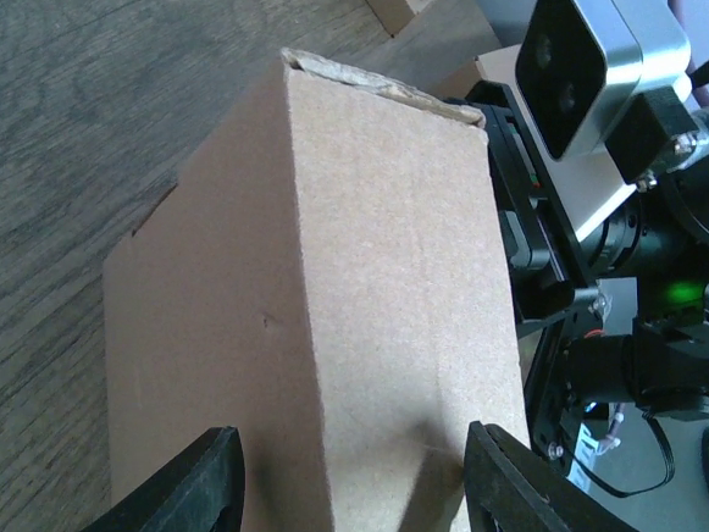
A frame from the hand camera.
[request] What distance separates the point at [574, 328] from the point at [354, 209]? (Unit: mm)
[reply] around 467 mm
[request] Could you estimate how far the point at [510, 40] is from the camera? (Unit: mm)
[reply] around 588 mm
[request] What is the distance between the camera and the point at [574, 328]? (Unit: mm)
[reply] around 492 mm
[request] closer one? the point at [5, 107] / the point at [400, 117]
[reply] the point at [400, 117]
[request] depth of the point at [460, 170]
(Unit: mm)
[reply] around 113 mm
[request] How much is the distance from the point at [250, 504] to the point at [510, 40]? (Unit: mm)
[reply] around 626 mm
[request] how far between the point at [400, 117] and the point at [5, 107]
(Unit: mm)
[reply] around 206 mm
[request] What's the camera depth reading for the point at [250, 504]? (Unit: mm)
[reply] around 95 mm
